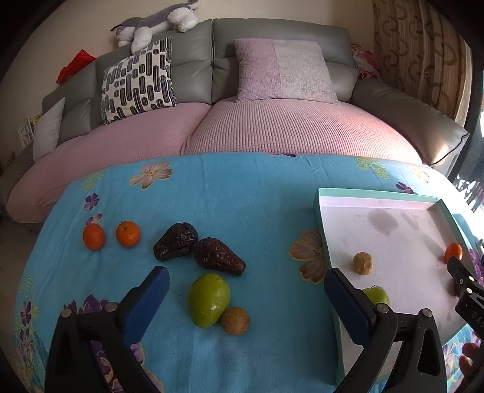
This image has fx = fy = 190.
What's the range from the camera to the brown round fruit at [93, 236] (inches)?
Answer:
7.6 inches
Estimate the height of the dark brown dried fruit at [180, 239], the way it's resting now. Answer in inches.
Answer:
0.9 inches
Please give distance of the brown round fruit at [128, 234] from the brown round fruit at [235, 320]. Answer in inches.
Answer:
6.5 inches
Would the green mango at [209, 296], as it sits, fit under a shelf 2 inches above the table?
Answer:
yep
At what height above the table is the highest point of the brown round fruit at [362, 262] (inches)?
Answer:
1.0 inches
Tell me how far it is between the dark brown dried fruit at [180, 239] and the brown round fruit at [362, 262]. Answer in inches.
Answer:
7.7 inches
